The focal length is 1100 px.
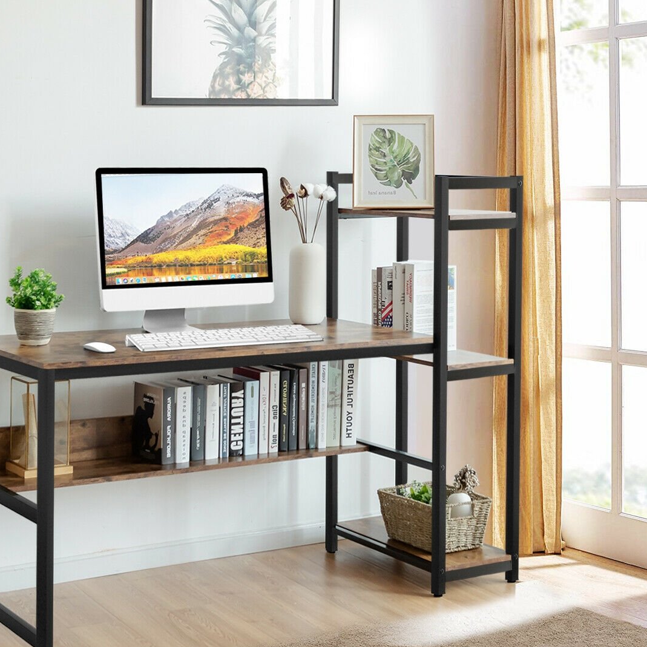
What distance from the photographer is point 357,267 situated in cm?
363

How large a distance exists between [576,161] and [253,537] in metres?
1.63

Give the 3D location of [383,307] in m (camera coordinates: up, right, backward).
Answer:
(0.05, 0.18, -3.27)

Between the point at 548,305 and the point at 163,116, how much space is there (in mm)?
1376

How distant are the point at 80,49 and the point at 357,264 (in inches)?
44.3

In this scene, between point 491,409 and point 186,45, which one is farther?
point 491,409

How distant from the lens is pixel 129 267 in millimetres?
2941

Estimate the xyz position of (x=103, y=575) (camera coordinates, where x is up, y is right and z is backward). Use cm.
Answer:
(-74, -65, -322)

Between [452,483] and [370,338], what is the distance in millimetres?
947

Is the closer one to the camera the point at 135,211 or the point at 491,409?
the point at 135,211

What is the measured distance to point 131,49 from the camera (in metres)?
3.15

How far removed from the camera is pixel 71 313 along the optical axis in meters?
3.12

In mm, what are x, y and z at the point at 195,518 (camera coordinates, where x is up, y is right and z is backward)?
(-603, -395, -3386)

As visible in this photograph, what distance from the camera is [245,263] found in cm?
314

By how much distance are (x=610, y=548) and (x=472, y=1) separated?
1.89 meters

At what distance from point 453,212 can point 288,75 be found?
2.42 ft

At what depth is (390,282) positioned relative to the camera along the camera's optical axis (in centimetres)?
325

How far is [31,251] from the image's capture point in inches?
120

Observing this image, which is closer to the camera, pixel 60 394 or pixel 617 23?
pixel 60 394

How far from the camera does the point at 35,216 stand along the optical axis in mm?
3053

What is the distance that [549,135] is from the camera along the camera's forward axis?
141 inches
